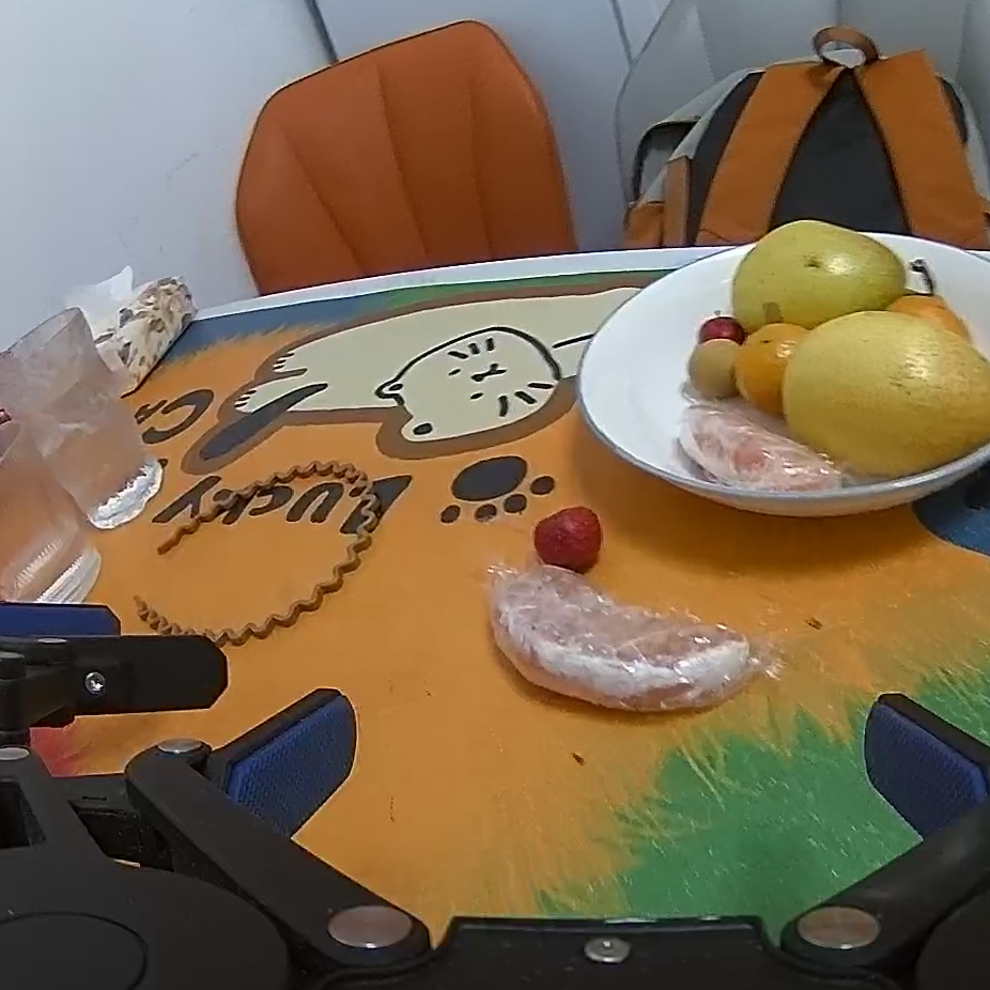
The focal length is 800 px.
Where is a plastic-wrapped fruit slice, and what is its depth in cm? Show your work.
Position in the image: (622, 646)
Endpoints: (488, 604), (732, 694)
Apparent size = sqrt((732 - 488)^2 + (694 - 604)^2) = 260 px
Actual size ≈ 8.9 cm
Distance = focal length * actual size / apparent size = 800 * 8.9 / 260 = 27.4 cm
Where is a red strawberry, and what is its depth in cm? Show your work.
Position in the image: (569, 539)
Endpoints: (532, 540), (602, 540)
Apparent size = 602 - 532 = 70 px
Actual size ≈ 2.6 cm
Distance = focal length * actual size / apparent size = 800 * 2.6 / 70 = 29.7 cm
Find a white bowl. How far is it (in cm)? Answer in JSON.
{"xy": [638, 379], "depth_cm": 35.8}
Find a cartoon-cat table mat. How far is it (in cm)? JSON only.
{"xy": [478, 763], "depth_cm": 25.3}
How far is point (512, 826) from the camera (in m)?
0.232
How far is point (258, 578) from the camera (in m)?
0.358
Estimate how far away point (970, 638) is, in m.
0.240
